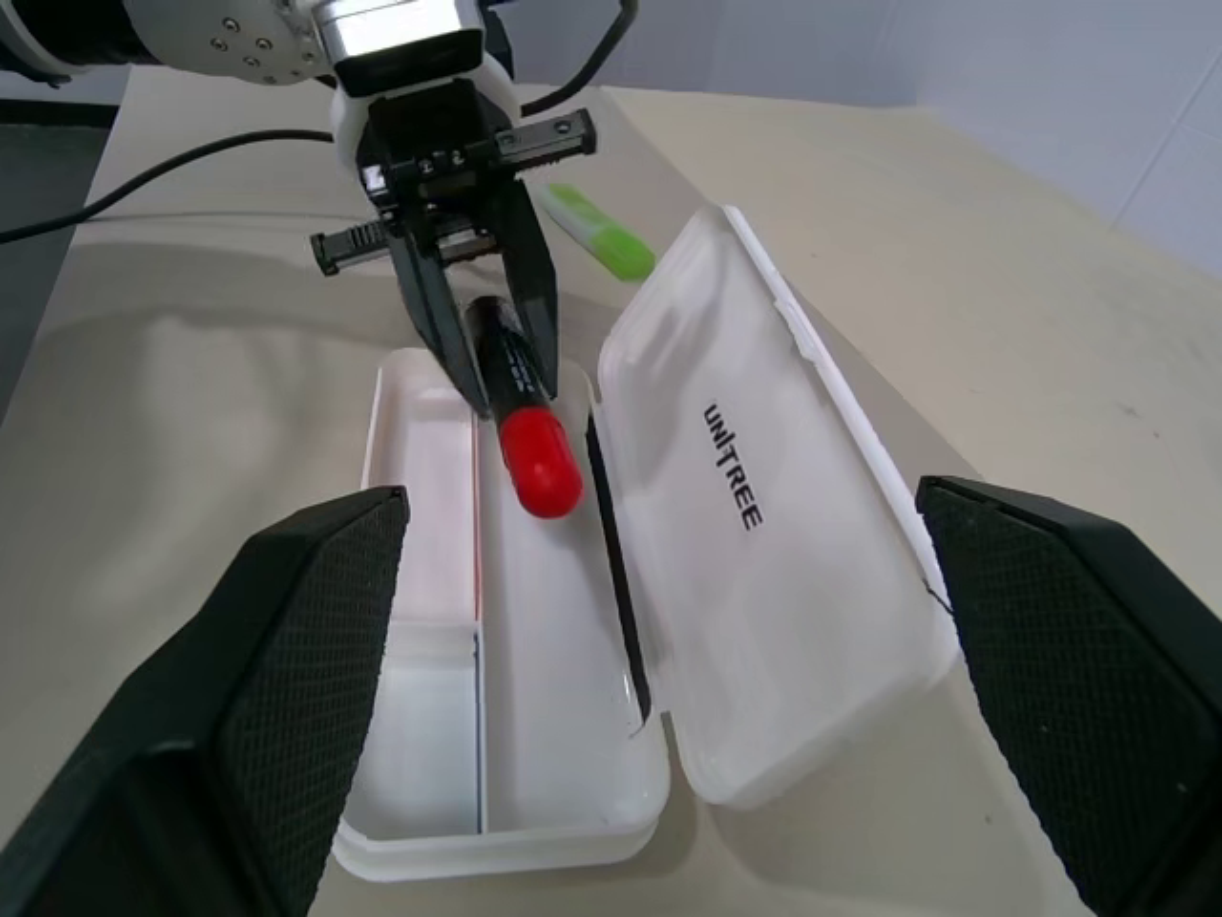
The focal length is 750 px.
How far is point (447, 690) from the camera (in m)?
0.208
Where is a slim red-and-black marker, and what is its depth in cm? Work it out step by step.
Pixel: (537, 453)
Endpoints: (495, 417), (547, 397)
Size in the image = sqrt((547 - 495)**2 + (417 - 397)**2) = 56 px
Actual size ~ 1.7 cm
Depth = focal length * actual size / size in the image = 750 * 1.7 / 56 = 22.8 cm
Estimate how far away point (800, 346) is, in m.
0.194
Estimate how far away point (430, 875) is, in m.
0.169
